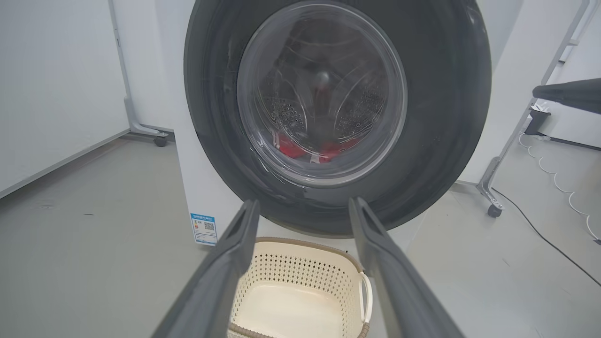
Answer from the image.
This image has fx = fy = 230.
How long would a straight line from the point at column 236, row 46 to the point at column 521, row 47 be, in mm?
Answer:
Straight line: 1033 millimeters.
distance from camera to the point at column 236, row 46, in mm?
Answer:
I'd say 388 millimeters.
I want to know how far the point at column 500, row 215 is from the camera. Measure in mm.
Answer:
Close to 1026 millimeters.
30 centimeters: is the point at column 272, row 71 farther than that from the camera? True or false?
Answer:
true
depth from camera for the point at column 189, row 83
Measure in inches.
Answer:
16 inches, roughly.
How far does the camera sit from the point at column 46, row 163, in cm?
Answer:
Roughly 73 centimeters from the viewpoint.
